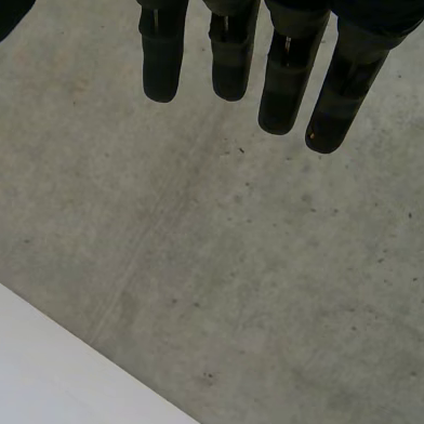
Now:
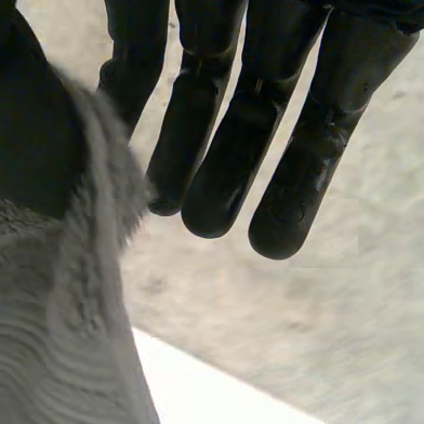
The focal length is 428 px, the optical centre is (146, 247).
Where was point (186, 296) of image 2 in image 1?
[235, 392]
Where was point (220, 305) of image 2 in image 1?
[265, 405]
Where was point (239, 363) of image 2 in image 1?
out of view
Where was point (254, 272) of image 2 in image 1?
[300, 379]
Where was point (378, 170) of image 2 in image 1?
out of view
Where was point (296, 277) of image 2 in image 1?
[339, 390]
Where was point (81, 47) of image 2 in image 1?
[159, 161]
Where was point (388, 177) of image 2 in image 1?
out of view
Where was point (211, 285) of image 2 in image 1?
[259, 385]
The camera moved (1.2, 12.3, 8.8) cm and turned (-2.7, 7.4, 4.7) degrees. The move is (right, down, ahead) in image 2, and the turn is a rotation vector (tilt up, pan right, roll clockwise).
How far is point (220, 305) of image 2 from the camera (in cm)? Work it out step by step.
Same point in image 1: (265, 405)
Lens distortion: small
With the camera's turn undone = (265, 405) rotated by (2.7, -7.4, -4.7) degrees = (217, 371)
Parallax in y = 371 - 305 = 66 px
Pixels from centre = 371 - 247 = 124 px
Depth = (focal length * move down - pixels from centre * move ahead) / parallax = (428 * 12.3 - 124 * 8.8) / 66 = (5264.4 - 1091.2) / 66 = 4173.2 / 66 = 63.2 cm
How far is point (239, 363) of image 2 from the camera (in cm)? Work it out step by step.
Same point in image 1: out of view, so can't triangulate
Depth ≈ 62.0 cm
